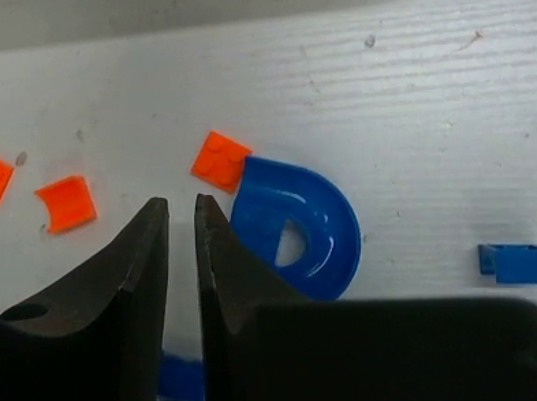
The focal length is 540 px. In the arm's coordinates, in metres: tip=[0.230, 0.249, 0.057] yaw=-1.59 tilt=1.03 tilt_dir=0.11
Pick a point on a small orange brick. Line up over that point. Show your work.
Small orange brick: at (217, 165)
Spot straight below the gripper: (209, 209)
Gap right in the picture ~ 0.004 m
Gap up in the picture ~ 0.014 m
Picture right, in the arm's axes = (cos(yaw), sin(yaw)) = (cos(-1.59), sin(-1.59)) = (-0.019, -1.000)
Picture up, in the arm's axes = (-sin(yaw), cos(yaw)) = (1.000, -0.019)
Move = gap right * picture right + gap up * picture up = 0.004 * (-0.019, -1.000) + 0.014 * (1.000, -0.019) = (0.014, -0.004) m
Goal = tip + move = (0.230, 0.249) + (0.014, -0.004) = (0.244, 0.245) m
Distance to move = sqrt(0.014**2 + (-0.004)**2) = 0.015 m
Lined up to begin with (within 0.02 m)? 0.015 < 0.02, so yes
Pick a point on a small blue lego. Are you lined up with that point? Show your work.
Small blue lego: at (515, 263)
Spot straight below the gripper: (209, 209)
Gap right in the picture ~ 0.090 m
Gap up in the picture ~ -0.017 m
Picture right, in the arm's axes = (cos(yaw), sin(yaw)) = (cos(-1.59), sin(-1.59)) = (-0.019, -1.000)
Picture up, in the arm's axes = (-sin(yaw), cos(yaw)) = (1.000, -0.019)
Move = gap right * picture right + gap up * picture up = 0.090 * (-0.019, -1.000) + (-0.017) * (1.000, -0.019) = (-0.019, -0.090) m
Goal = tip + move = (0.230, 0.249) + (-0.019, -0.090) = (0.211, 0.159) m
Distance to move = sqrt((-0.019)**2 + (-0.090)**2) = 0.092 m
Lined up (within 0.02 m)? 0.092 >= 0.02, so no
